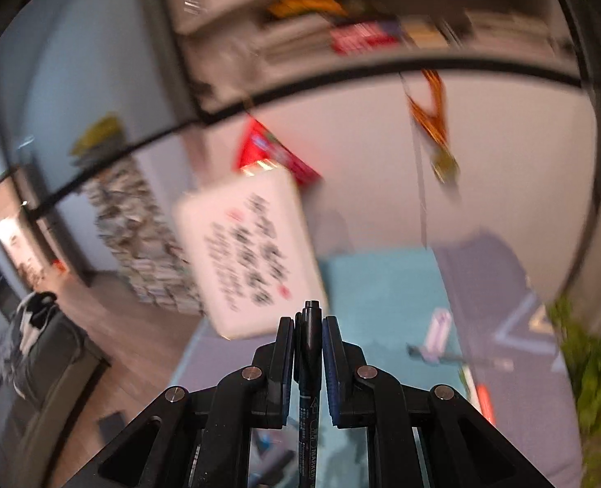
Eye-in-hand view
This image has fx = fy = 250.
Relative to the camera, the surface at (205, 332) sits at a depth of 41.6 centimetres.
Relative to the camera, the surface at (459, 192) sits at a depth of 50.2 centimetres.
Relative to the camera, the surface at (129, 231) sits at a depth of 108.1 centimetres.
